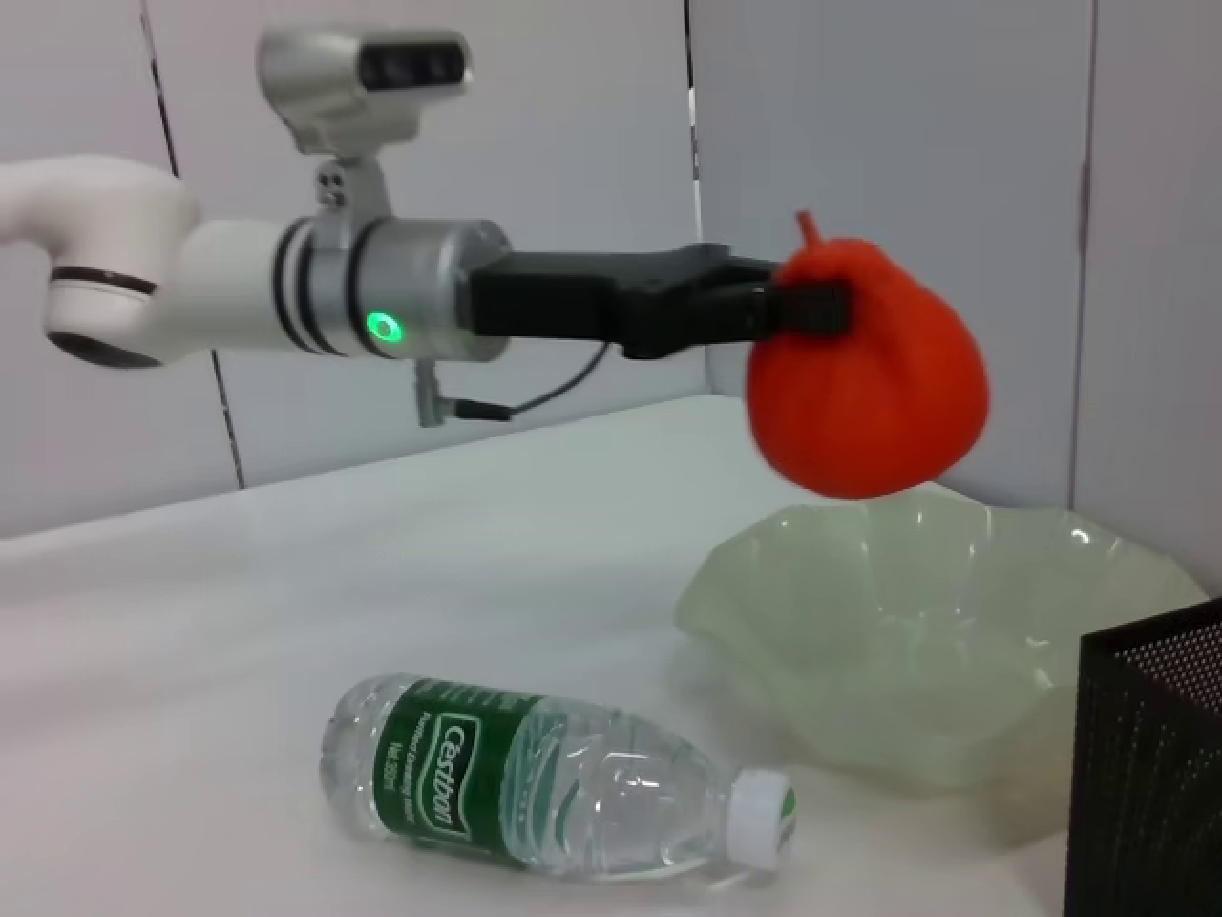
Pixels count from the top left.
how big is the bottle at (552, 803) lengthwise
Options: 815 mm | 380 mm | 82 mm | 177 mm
177 mm
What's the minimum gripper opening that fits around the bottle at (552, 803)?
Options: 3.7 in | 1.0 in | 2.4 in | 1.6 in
2.4 in
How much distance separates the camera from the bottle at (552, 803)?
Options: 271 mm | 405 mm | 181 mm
405 mm
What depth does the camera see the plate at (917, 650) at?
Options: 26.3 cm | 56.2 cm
56.2 cm
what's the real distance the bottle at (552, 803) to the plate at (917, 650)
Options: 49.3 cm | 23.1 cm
23.1 cm
